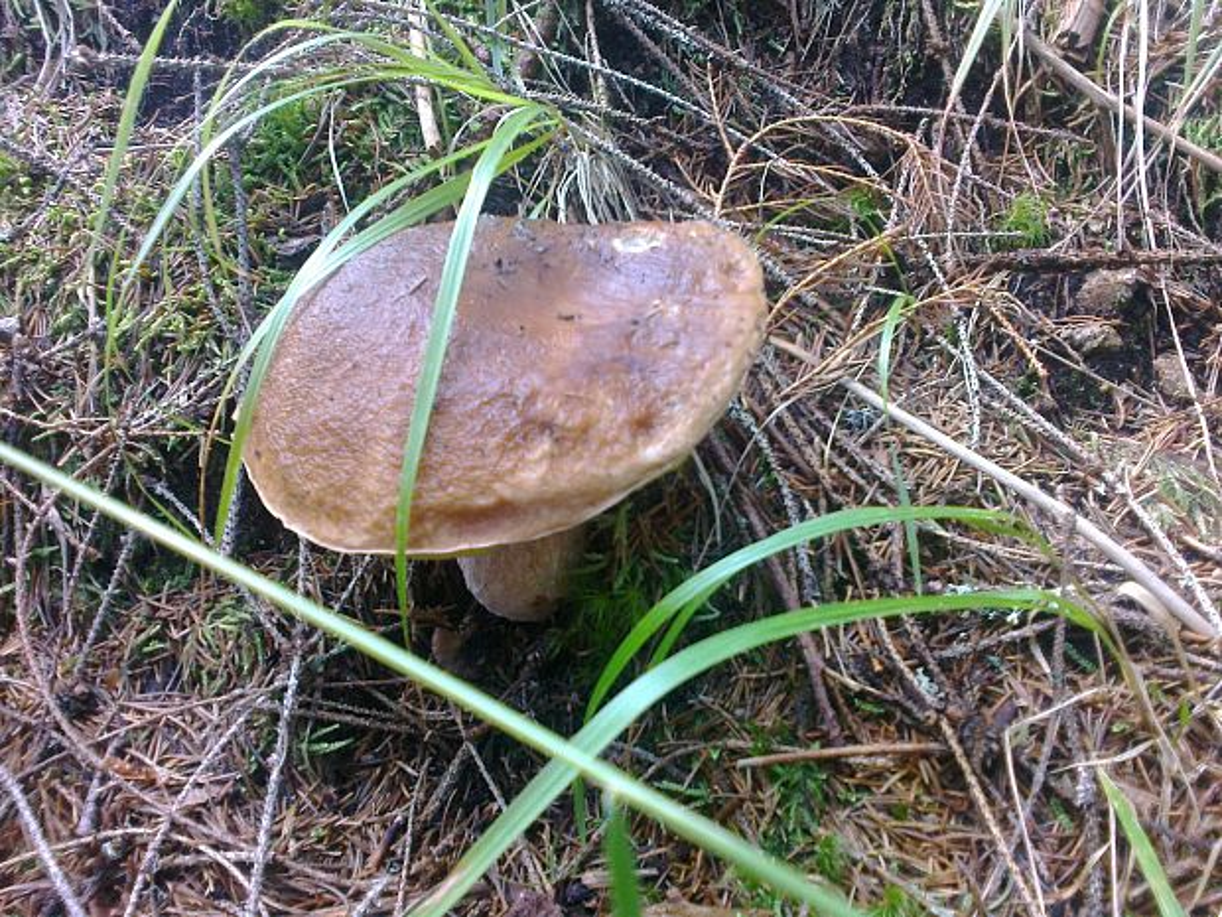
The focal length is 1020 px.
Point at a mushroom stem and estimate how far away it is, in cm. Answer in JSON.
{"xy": [525, 574], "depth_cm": 30.8}
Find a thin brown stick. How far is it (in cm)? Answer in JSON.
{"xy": [846, 752], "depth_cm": 27.1}
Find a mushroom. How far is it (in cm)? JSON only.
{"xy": [509, 391], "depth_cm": 25.0}
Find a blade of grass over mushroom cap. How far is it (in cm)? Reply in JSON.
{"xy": [446, 322], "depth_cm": 24.2}
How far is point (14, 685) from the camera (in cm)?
31.6
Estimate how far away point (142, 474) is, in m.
0.342
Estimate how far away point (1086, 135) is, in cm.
35.8
